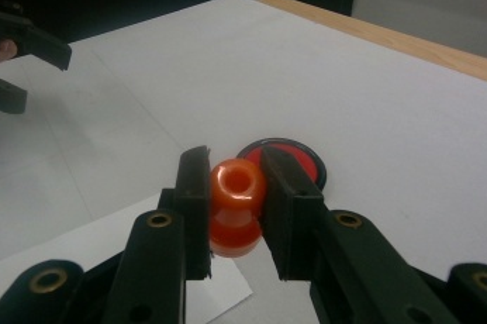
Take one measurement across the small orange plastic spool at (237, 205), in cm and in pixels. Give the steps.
True size: about 3.0 cm
Opposite edges: (236, 257), (239, 160)
Apparent size = sqrt((239 - 236)^2 + (257 - 160)^2) = 97 px
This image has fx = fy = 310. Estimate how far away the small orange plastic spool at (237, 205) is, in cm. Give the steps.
Distance = focal length * true size / apparent size = 310 * 3.0 / 97 = 9.6 cm
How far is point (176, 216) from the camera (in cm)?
7.0
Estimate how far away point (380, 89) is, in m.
0.319
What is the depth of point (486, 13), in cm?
123.5
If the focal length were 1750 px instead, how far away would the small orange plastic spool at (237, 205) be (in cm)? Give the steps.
Distance = focal length * true size / apparent size = 1750 * 3.0 / 97 = 54.1 cm
